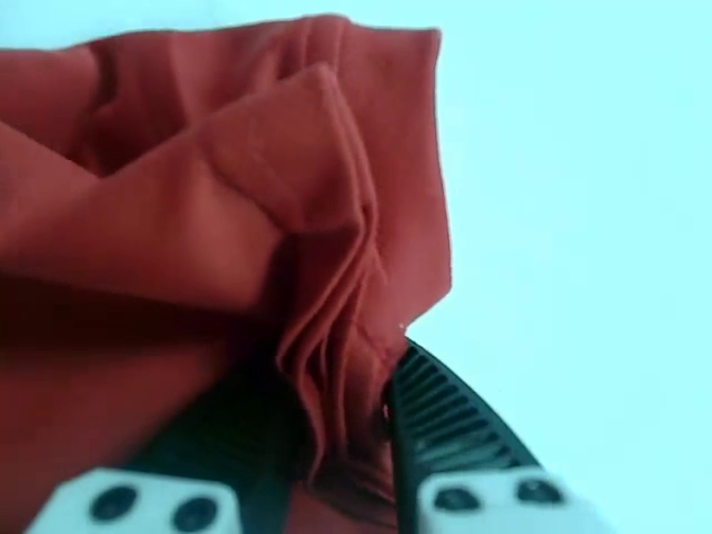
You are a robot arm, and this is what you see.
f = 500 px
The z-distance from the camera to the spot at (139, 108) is 4.8 inches.
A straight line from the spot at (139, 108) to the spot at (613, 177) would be 6.1 inches long.
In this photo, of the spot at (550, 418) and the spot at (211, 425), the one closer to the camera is the spot at (211, 425).
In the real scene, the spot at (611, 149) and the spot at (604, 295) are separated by 2.1 inches, point to point.
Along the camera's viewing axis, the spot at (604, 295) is 6.8 inches out.
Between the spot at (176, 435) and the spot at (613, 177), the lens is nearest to the spot at (176, 435).
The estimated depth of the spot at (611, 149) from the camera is 7.1 inches.
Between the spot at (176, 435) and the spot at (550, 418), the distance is 4.6 inches.
